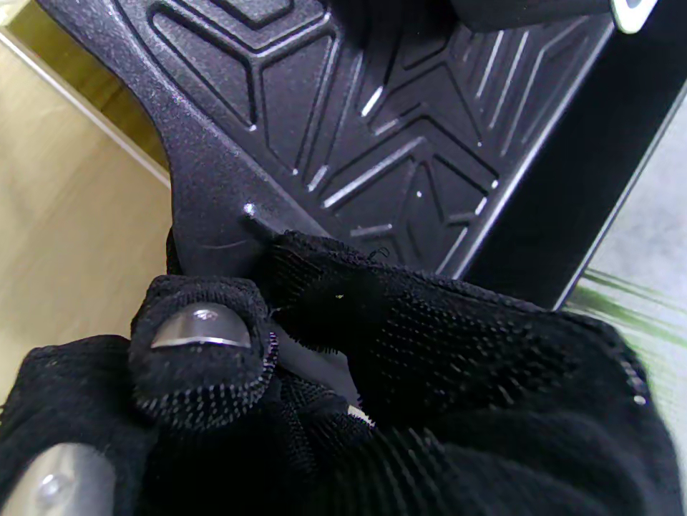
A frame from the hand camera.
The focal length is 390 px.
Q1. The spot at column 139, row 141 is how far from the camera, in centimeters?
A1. 28.6 centimeters

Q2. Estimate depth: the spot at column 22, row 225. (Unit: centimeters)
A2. 24.6 centimeters

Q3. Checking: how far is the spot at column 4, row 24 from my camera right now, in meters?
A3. 0.202 meters

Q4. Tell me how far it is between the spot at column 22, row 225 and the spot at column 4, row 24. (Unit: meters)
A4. 0.124 meters

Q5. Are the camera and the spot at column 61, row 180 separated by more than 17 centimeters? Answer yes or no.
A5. yes

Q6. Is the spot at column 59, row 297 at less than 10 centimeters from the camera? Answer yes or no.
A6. no

